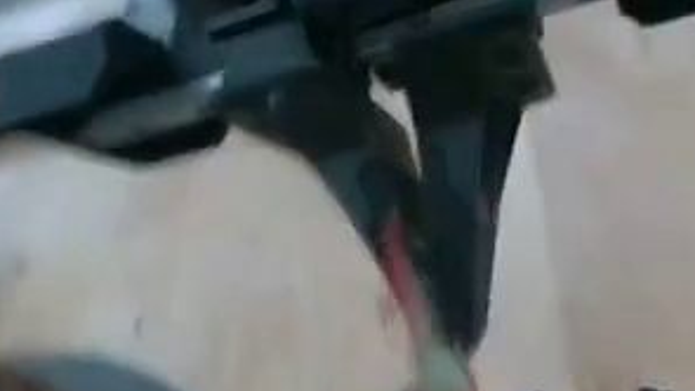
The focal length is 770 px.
Q1. Give the 3D distance separating the spot at pixel (656, 340) and the spot at pixel (85, 12). Answer in centimetres. Reply in plain English.
A1. Roughly 55 cm in a straight line.

Q2. Estimate how far from the lens the spot at pixel (133, 163) is. Answer in centimetres. Reply in plain English.
A2. Estimated at 23 cm.

Q3. What is the true 3D distance from the spot at pixel (48, 314) to the spot at pixel (286, 170) (centimetres)? Reply in plain English.
A3. Straight line: 14 cm.

